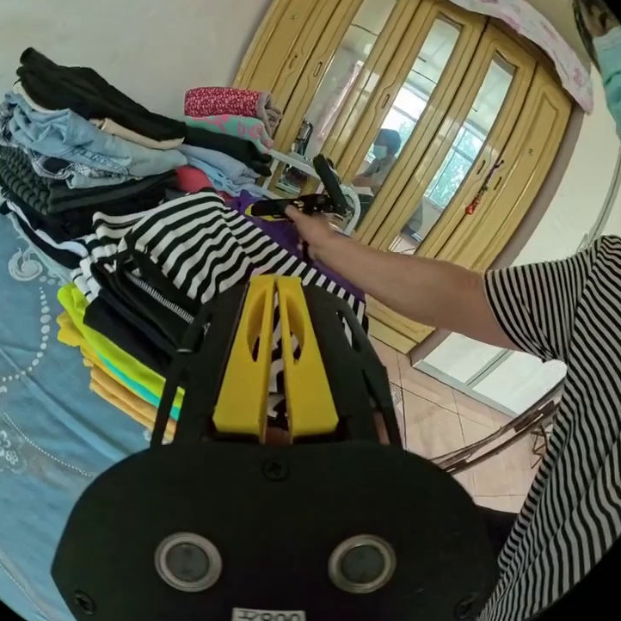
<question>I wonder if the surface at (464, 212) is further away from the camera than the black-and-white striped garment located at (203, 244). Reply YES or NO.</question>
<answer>YES.</answer>
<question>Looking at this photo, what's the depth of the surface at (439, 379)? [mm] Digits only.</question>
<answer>2487</answer>
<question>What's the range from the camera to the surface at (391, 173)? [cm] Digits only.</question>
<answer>163.0</answer>
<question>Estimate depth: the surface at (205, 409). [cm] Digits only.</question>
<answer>6.4</answer>
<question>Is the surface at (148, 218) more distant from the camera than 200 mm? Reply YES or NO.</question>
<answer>YES.</answer>
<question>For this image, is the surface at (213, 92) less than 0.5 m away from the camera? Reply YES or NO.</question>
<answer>NO.</answer>
